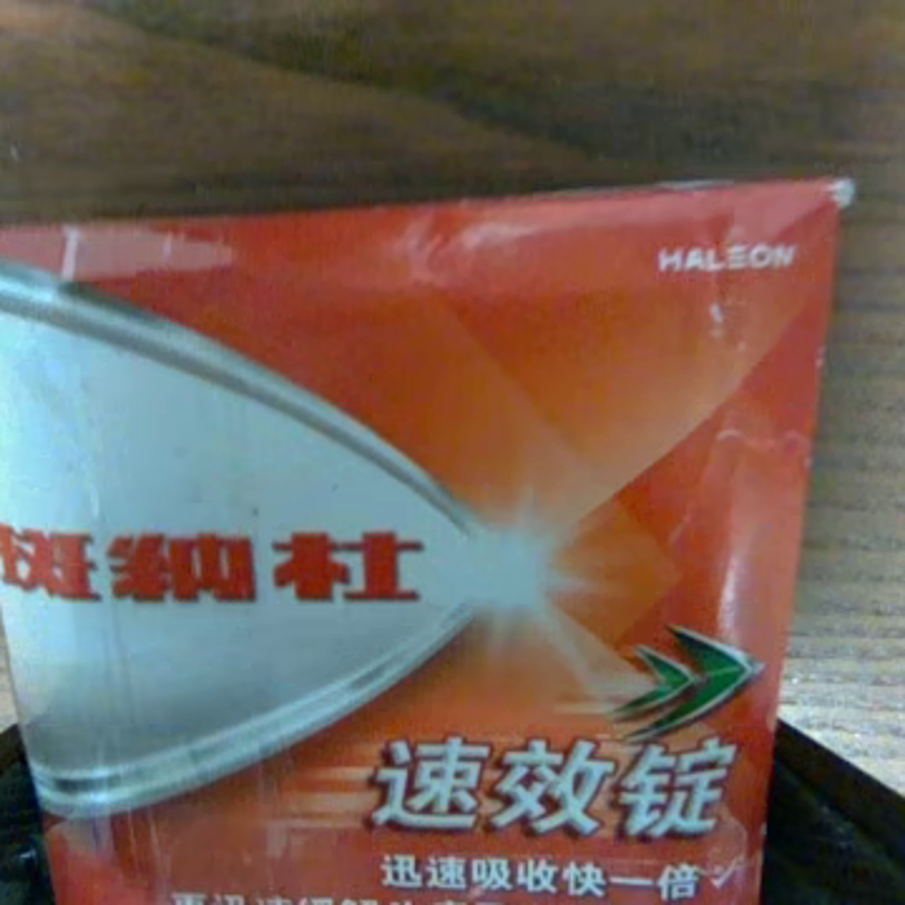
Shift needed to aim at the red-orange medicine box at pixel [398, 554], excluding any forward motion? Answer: Along its own axes, the gripper should go toward the red-orange medicine box at pixel [398, 554] by 0.2 cm to the right and 4.0 cm up.
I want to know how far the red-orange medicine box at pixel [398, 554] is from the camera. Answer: The red-orange medicine box at pixel [398, 554] has a depth from the camera of 5.8 cm.
